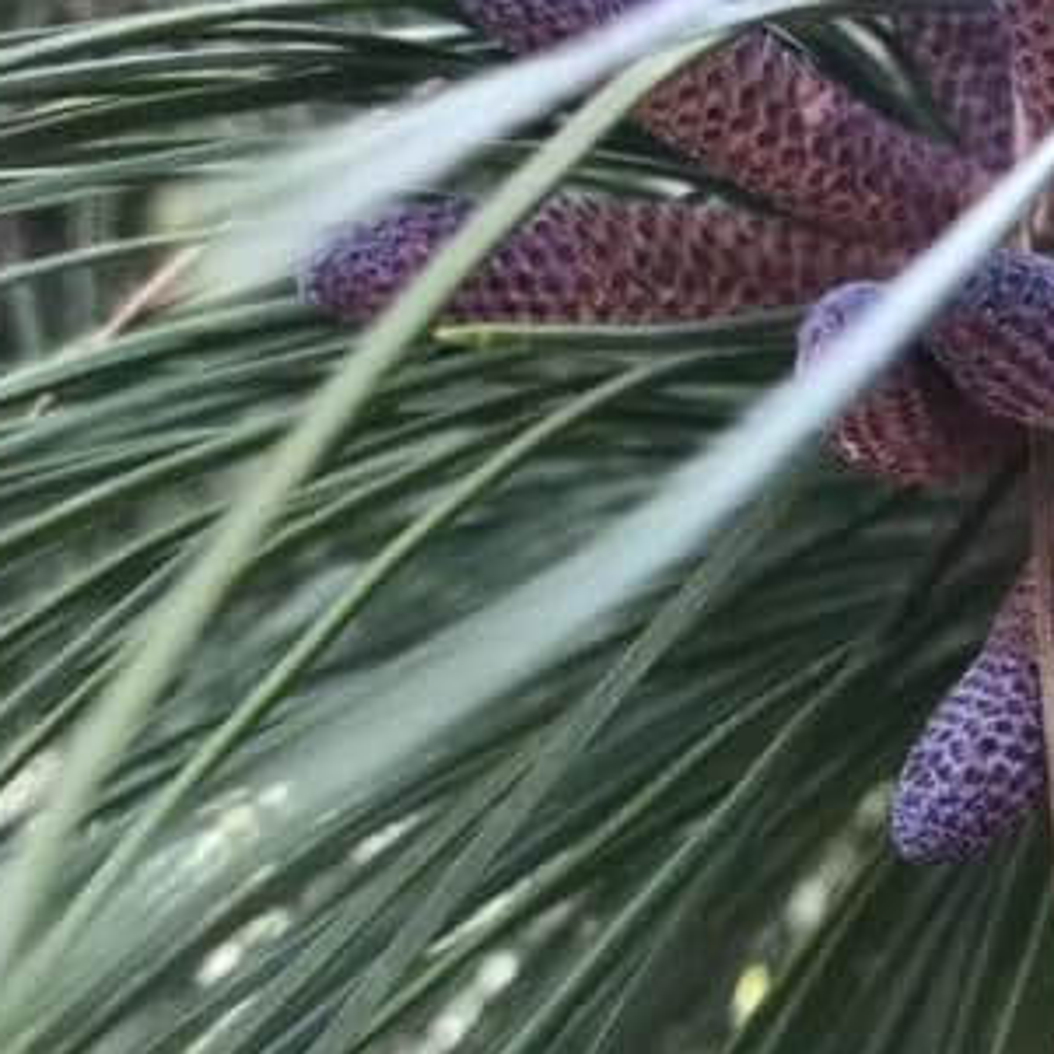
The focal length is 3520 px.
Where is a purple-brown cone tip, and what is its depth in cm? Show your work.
Position in the image: (586, 260)
Edges: (306, 267), (880, 260)
Size in pixels = sqrt((880 - 306)^2 + (267 - 260)^2) = 574 px
True size ≈ 3.9 cm
Distance from the camera = focal length * true size / size in pixels = 3520 * 3.9 / 574 = 23.9 cm
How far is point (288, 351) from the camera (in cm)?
24.0
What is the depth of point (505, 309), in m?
0.24
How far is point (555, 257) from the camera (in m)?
0.24
